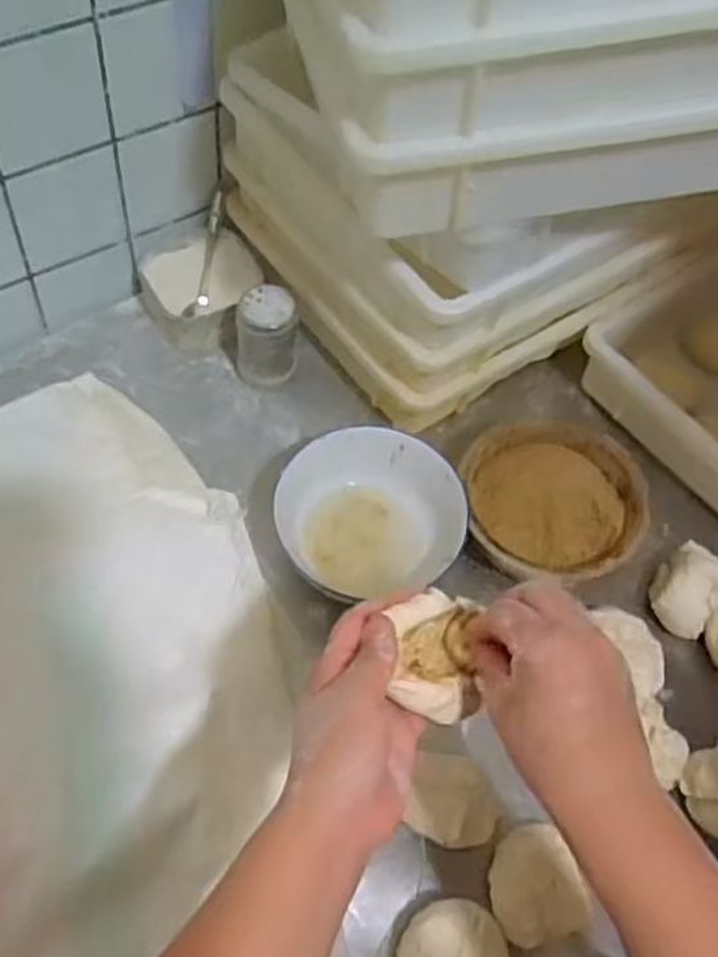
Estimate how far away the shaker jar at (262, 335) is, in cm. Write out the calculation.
Edge pixels: (266, 283), (266, 387)
Physical span ~ 9.1 cm
Apparent span = 387 - 283 = 104 px
Focal length ~ 820 px
Distance from the camera = focal length * physical span / apparent span = 820 * 9.1 / 104 = 71.8 cm
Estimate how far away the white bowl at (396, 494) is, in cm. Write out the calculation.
Edge pixels: (273, 515), (468, 515)
Physical span ~ 15.3 cm
Apparent span = 468 - 273 = 195 px
Distance from the camera = focal length * physical span / apparent span = 820 * 15.3 / 195 = 64.3 cm
